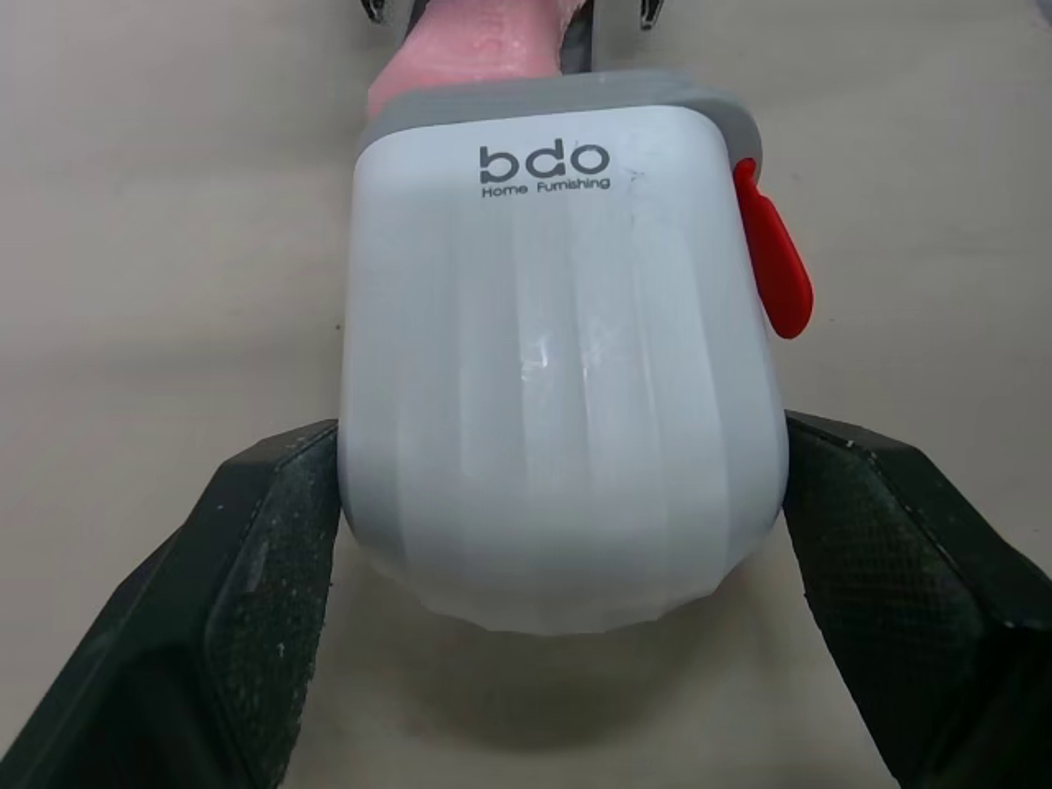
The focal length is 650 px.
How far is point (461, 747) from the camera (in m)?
0.094
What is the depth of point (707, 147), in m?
0.099
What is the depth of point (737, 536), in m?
0.078
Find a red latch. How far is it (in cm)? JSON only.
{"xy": [776, 265], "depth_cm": 10.7}
